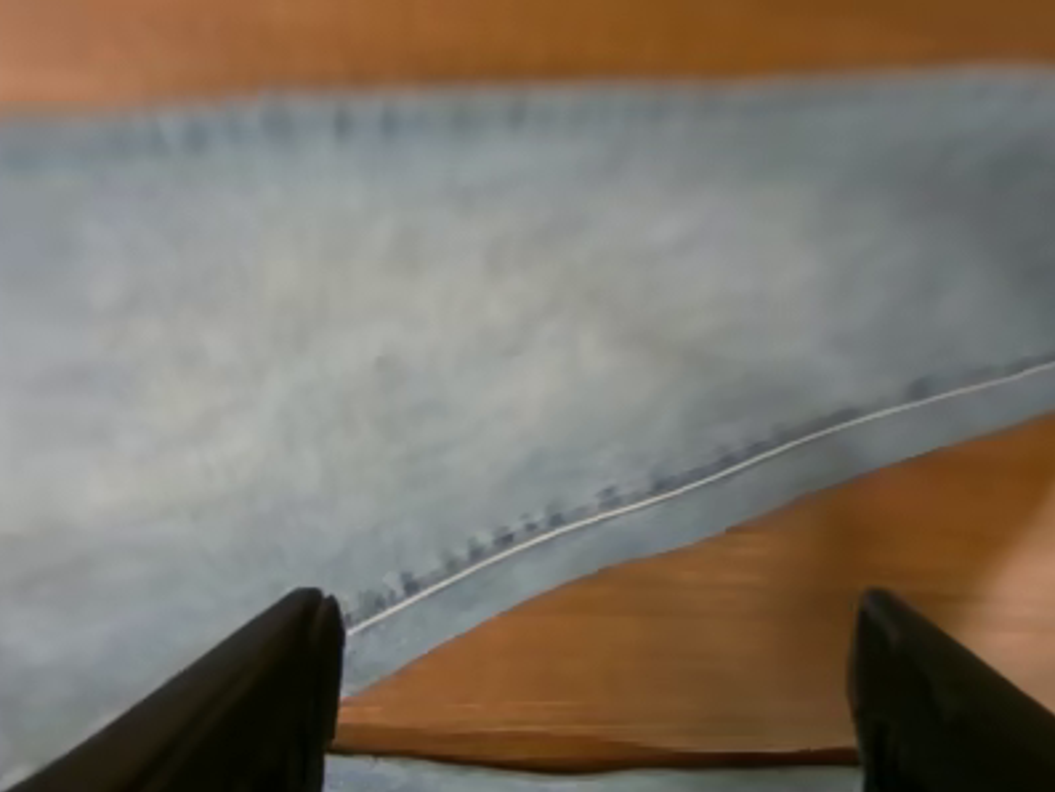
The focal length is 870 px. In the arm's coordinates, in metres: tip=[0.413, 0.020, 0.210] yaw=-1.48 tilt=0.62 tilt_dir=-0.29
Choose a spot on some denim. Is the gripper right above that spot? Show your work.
Denim: pixel (399, 349)
Going straight down, the gripper lands at: (437, 487)
Error right in the image ≈ -0.015 m
Error up in the image ≈ 0.050 m
Image right, in the arm's axes = (cos(yaw), sin(yaw)) = (cos(-1.48), sin(-1.48)) = (0.091, -0.996)
Image up, in the arm's axes = (-sin(yaw), cos(yaw)) = (0.996, 0.091)
Move = error right × image right + error up × image up = -0.015 × (0.091, -0.996) + 0.050 × (0.996, 0.091) = (0.048, 0.019) m
Target = tip + move = (0.413, 0.020) + (0.048, 0.019) = (0.461, 0.039) m
Length of the move = √(0.048² + 0.019²) = 0.052 m
Lined up (within 0.02 m)? 0.052 ≥ 0.02, so no
